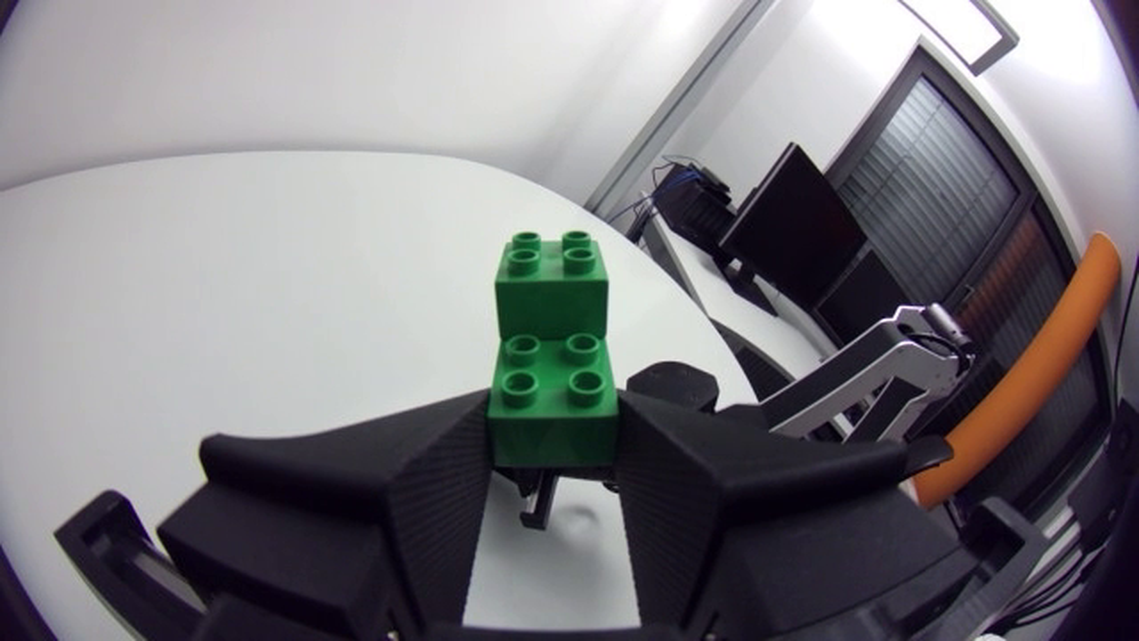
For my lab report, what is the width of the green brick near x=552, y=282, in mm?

32 mm.

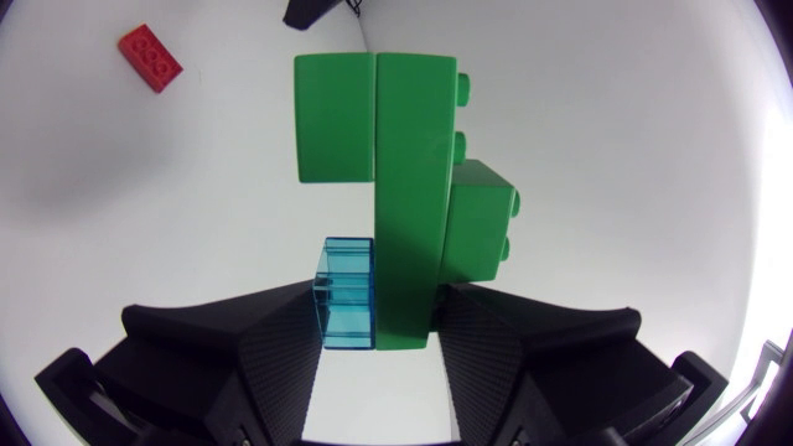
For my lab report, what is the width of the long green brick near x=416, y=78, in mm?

24 mm.

